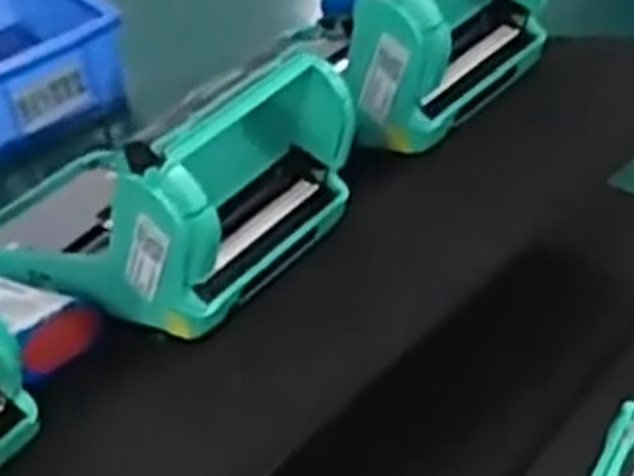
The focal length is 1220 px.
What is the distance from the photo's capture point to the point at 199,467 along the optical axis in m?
0.312

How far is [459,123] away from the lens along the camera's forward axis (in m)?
0.433

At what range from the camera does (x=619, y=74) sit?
447 millimetres

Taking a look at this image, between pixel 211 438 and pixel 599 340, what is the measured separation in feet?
0.572

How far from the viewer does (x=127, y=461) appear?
324 mm

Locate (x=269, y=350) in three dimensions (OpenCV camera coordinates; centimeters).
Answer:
(-1.4, 3.2, 34.8)

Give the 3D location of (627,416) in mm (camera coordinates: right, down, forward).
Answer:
(92, 53, 358)

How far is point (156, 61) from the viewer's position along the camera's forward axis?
957 mm

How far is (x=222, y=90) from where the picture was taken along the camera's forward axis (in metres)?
0.352

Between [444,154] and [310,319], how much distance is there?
3.84 inches

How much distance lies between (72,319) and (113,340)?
0.014 metres

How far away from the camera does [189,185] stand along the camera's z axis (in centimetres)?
33.4

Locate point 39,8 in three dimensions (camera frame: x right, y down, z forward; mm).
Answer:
(-162, -134, 722)

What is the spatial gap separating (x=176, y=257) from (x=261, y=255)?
4.3 cm

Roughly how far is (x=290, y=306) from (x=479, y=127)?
0.371ft

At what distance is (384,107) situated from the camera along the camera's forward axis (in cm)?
41.9

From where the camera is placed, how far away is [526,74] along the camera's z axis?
0.446 m
